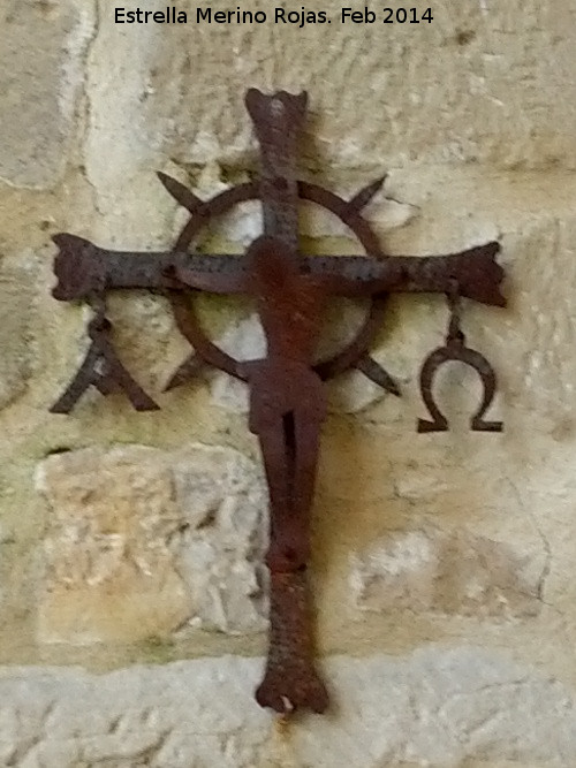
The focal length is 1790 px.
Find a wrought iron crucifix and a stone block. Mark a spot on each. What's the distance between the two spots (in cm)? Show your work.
Wrought iron crucifix: at (287, 348), depth ≈ 168.7 cm
Stone block: at (149, 542), depth ≈ 172.3 cm
Difference in the image plane ≈ 23.0 cm
Depth difference = 172.3 − 168.7 = 3.6 cm
Straight-line distance = √(difference in the image plane² + depth difference²) = √(23.0² + 3.6²) = 23.3 cm
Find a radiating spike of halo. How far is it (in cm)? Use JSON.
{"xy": [180, 192], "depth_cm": 172.7}
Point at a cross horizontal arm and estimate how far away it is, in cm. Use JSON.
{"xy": [236, 272], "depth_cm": 170.3}
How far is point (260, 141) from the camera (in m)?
1.738
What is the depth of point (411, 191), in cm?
177.3
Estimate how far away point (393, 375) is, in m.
1.748
